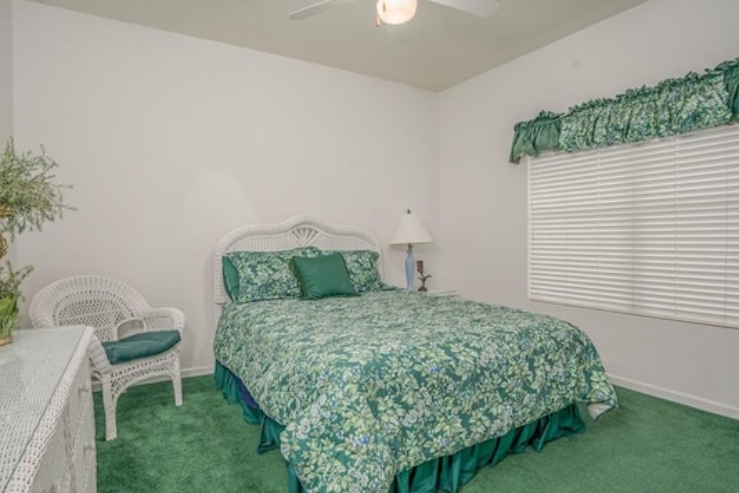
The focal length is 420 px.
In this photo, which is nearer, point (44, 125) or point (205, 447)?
point (205, 447)

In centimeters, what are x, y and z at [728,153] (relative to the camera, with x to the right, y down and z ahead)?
(234, -61, 279)

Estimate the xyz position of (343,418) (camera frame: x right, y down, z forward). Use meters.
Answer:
(-0.10, 0.68, 1.63)

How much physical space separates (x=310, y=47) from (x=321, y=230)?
1.68 meters

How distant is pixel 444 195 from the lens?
4.94m

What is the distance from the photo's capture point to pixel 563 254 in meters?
3.76

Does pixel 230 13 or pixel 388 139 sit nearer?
pixel 230 13

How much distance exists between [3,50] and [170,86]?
108 cm

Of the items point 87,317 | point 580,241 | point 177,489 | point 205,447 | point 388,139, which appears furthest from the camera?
point 388,139

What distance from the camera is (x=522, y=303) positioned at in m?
4.09

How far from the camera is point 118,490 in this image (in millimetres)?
1913

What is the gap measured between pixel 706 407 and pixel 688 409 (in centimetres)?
10

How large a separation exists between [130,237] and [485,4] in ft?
9.94

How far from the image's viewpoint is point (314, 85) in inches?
163

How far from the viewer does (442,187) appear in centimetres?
497

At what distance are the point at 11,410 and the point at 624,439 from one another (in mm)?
2850

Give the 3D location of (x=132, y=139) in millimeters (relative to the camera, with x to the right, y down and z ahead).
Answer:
(-1922, -868, 3298)

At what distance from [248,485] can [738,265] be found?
3.23 m

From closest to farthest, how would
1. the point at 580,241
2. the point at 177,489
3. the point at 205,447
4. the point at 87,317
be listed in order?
the point at 177,489, the point at 205,447, the point at 87,317, the point at 580,241

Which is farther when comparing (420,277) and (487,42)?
(420,277)

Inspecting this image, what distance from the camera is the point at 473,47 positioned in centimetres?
377

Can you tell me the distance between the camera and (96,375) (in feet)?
8.44

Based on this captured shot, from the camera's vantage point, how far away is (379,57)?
156 inches
